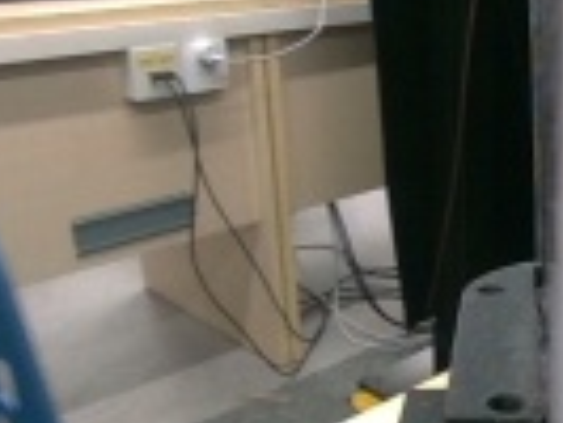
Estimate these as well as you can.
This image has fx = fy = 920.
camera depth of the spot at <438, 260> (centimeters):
167
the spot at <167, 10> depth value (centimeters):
160
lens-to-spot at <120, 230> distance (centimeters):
165
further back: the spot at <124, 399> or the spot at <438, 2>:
spot at <124, 399>
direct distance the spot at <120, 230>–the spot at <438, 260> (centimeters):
54
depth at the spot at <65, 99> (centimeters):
153
